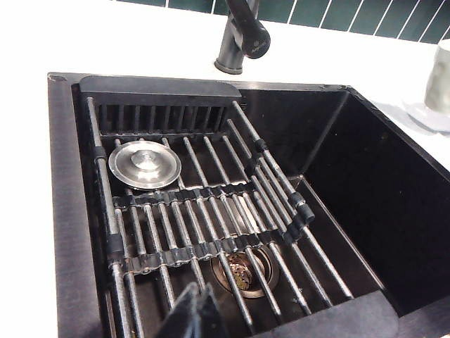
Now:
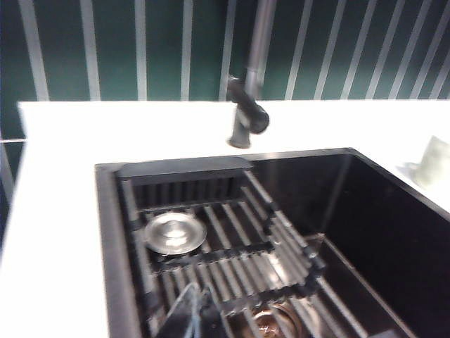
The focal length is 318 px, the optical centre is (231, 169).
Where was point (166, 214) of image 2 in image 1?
[137, 142]
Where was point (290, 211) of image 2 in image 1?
[273, 150]
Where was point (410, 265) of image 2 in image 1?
[390, 215]
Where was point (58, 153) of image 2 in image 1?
[5, 54]
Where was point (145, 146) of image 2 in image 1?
[115, 58]
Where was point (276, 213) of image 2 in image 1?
[265, 152]
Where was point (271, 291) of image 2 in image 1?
[250, 235]
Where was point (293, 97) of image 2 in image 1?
[291, 21]
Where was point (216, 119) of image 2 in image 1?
[202, 34]
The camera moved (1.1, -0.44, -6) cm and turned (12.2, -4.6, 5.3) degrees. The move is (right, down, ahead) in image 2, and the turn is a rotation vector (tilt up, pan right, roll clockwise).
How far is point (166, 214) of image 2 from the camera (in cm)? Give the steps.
In image 1: (137, 142)
Lens distortion: small
Without the rotation = (137, 142) rotated by (-12.2, 4.6, -5.3) degrees = (165, 217)
Shift in y = 217 − 214 = 3 px, too small to triangulate
Depth by eye ≈ 48.6 cm
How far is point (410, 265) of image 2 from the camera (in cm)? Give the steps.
In image 1: (390, 215)
Lens distortion: small
Without the rotation = (390, 215) rotated by (-12.2, 4.6, -5.3) degrees = (440, 273)
Shift in x = 440 − 410 = 30 px
Pixels from centre = 440 − 231 = 209 px
Depth = (focal length × move right − pixels from centre × move ahead) ÷ shift = (318 × 1.1 − 209 × (-6)) ÷ 30 = (349.8 − (-1254)) ÷ 30 = 1603.8 ÷ 30 = 53.5 cm
